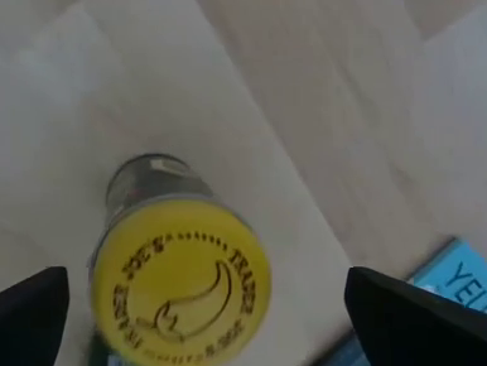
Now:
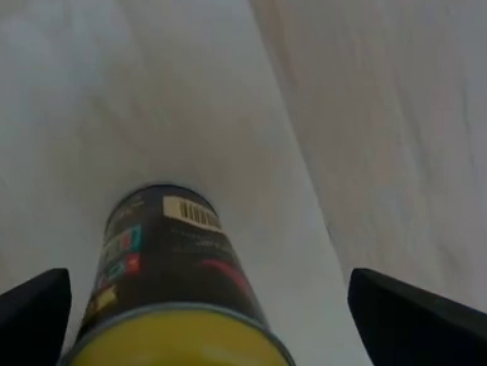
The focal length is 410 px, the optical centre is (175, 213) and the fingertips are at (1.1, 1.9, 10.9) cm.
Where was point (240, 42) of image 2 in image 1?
[198, 33]
